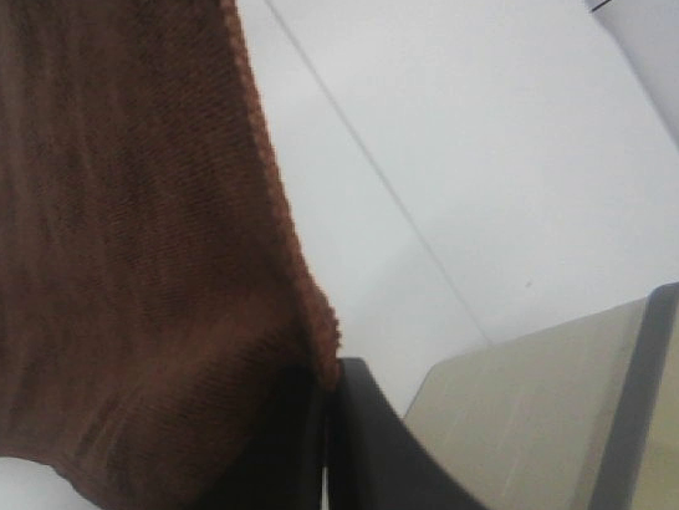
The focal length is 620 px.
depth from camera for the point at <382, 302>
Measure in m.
0.482 meters.
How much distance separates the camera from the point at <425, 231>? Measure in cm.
53.0 centimeters.
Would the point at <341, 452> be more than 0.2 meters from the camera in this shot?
No.
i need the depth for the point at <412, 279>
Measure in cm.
50.7 centimeters.
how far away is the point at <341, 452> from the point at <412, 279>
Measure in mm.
416 millimeters.
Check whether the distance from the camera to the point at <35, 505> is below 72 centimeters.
Yes.
